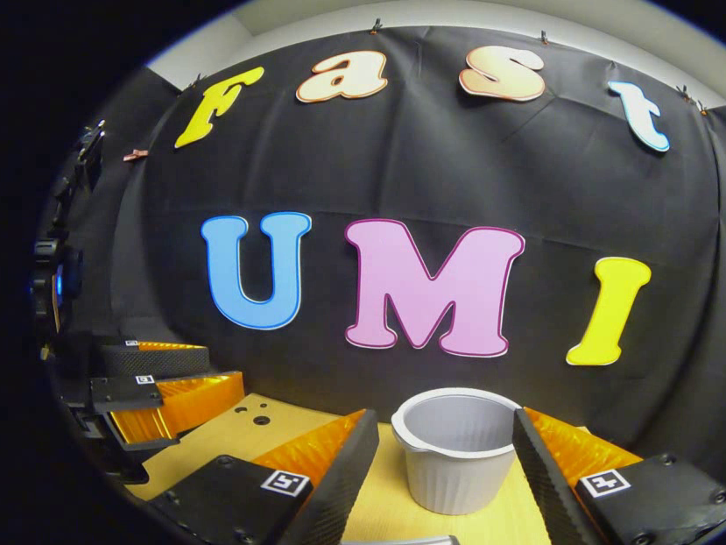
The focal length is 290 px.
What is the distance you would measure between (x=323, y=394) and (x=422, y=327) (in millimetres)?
343

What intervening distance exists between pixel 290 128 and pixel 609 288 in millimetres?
807

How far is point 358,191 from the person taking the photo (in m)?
0.534

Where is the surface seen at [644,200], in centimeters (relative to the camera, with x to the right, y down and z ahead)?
(56.5, -20.1, 34.4)

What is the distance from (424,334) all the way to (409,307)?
2.89 inches

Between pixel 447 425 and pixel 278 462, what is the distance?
47.1 centimetres

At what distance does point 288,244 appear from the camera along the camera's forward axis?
59.4 cm

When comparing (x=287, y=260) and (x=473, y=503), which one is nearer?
(x=473, y=503)

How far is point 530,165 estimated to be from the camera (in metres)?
0.425

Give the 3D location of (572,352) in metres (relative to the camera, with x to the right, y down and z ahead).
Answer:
(0.449, 0.200, 0.463)

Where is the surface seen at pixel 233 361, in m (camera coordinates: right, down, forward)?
(-0.396, 0.271, 0.719)

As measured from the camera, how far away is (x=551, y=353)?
1.586ft

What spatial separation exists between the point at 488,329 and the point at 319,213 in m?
0.447

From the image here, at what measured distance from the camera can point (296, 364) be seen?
0.659 metres

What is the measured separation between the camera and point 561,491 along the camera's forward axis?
0.158 ft

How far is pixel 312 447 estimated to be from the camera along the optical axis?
10.6 cm

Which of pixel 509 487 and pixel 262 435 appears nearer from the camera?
pixel 509 487

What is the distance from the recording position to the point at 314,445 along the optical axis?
10.7 centimetres

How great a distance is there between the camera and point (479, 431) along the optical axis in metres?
0.419

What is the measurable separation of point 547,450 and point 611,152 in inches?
24.69

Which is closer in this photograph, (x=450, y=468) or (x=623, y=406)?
(x=450, y=468)
